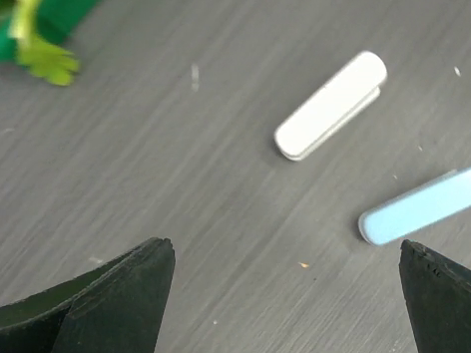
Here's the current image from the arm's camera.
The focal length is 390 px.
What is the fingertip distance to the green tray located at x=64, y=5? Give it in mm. Estimated at 321 mm.
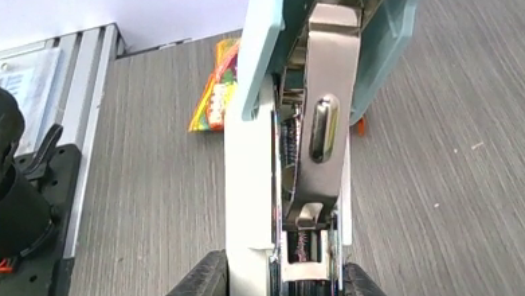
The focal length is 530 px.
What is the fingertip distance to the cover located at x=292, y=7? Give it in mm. Estimated at 72 mm.
